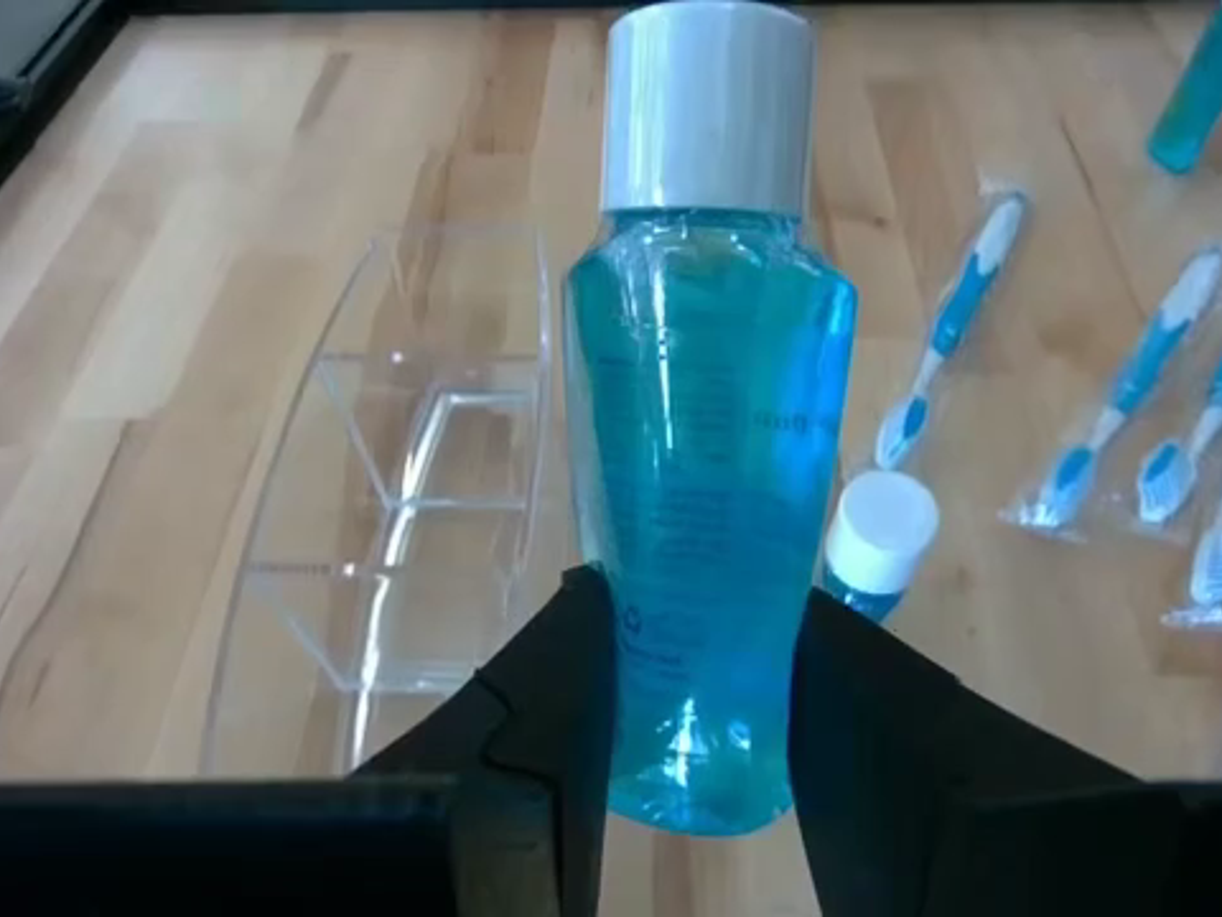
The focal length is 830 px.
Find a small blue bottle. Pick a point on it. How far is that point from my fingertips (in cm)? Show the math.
Where the fingertips would meet: at (692, 609), depth: about 11.0 cm
Small blue bottle: at (706, 306), depth: about 8.8 cm
Ahead = object depth - fingertip depth = 8.8 - 11.0 = -2.2 cm
Right of the fingertips: about 0.0 cm
Down from the fingertips: about -3.6 cm
Straight-line distance = sqrt(ahead^2 + right^2 + down^2) = sqrt((-2.2)^2 + 0.0^2 + (-3.6)^2) = 4.2 cm
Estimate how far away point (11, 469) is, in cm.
27.3
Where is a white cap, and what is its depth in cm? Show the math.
Pixel: (706, 110)
Opposite edges: (606, 104), (810, 109)
Span in pixels = sqrt((810 - 606)^2 + (109 - 104)^2) = 204 px
True span: about 2.3 cm
Depth = focal length * true span / span in pixels = 830 * 2.3 / 204 = 9.4 cm
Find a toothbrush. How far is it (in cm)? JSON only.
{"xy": [996, 240], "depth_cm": 33.0}
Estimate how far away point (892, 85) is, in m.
0.39
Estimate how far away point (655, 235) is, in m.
0.09
